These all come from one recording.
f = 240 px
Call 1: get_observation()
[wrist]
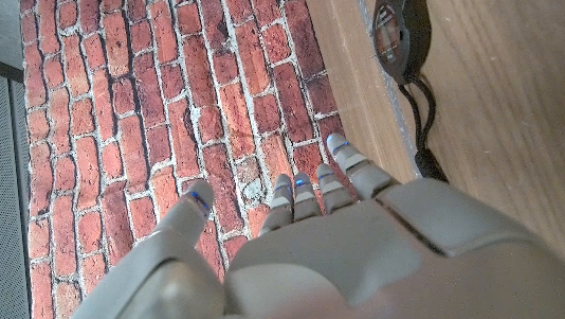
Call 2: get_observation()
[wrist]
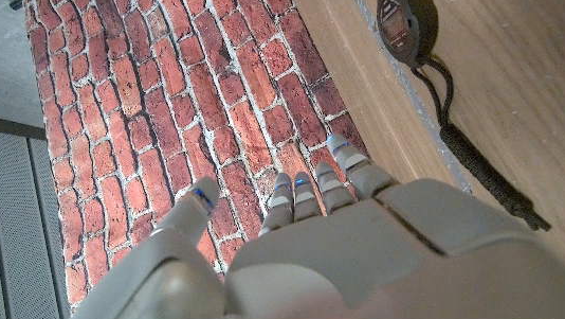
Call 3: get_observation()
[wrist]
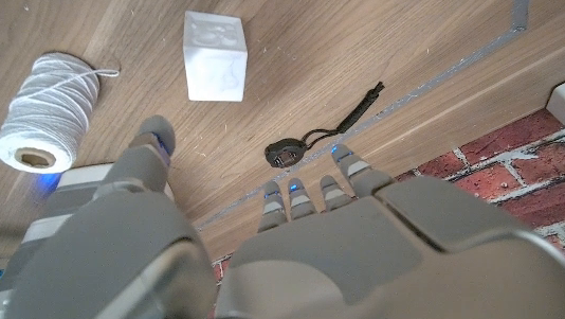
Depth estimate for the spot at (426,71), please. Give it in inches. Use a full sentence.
The estimated depth of the spot at (426,71) from the camera is 13.3 inches.
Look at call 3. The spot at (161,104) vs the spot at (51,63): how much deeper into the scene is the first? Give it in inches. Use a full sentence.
The offset in depth of the spot at (161,104) relative to the spot at (51,63) is 3.3 inches.
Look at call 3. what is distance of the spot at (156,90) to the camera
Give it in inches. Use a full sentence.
The camera sees the spot at (156,90) at a depth of 10.4 inches.
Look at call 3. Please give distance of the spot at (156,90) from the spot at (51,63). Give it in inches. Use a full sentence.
distance from the spot at (156,90) to the spot at (51,63) is roughly 3.5 inches
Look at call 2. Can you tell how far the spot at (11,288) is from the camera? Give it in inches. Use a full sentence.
The depth at the spot at (11,288) is 37.5 inches.
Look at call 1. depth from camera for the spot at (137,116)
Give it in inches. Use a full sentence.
The spot at (137,116) has a depth from the camera of 22.8 inches.
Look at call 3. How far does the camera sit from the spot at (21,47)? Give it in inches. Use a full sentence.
The depth of the spot at (21,47) is 7.9 inches.
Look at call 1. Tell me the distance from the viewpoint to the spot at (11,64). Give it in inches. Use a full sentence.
Looking through the camera, the spot at (11,64) is about 48.3 inches away.
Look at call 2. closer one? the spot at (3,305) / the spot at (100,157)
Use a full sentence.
Comparing the spot at (3,305) with the spot at (100,157), the nearer to the camera is the spot at (100,157).
